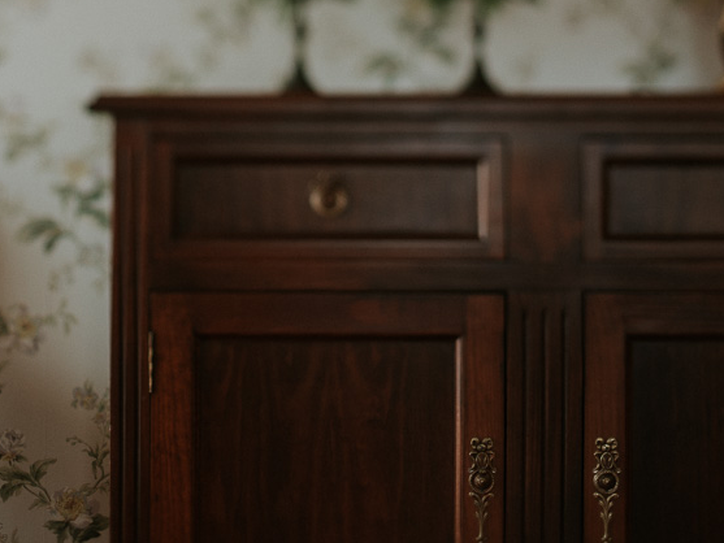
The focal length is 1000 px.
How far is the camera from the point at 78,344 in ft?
6.65

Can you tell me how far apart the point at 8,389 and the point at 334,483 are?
802 millimetres

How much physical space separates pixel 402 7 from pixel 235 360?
904mm

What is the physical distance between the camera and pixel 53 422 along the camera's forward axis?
203 cm

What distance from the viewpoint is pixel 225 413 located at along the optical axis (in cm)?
158

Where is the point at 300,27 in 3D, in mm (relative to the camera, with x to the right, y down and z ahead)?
(-119, -474, 1925)

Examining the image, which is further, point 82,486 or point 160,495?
point 82,486

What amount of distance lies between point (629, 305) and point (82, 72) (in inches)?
45.3

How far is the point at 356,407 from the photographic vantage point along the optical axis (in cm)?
161

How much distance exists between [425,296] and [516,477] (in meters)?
0.32

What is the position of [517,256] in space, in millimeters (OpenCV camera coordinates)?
(242, -25, 1624)

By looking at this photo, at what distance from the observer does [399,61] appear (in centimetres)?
209

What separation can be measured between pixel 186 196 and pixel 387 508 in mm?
588

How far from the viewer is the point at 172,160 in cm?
155

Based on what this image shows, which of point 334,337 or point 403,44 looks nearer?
point 334,337

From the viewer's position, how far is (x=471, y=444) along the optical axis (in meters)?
1.62

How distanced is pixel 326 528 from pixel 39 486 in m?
0.74

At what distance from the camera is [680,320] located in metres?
1.65

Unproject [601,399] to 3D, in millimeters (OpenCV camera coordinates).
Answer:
(369, 199, 1641)

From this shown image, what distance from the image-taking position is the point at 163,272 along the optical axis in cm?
156

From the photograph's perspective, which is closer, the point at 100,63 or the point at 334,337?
the point at 334,337
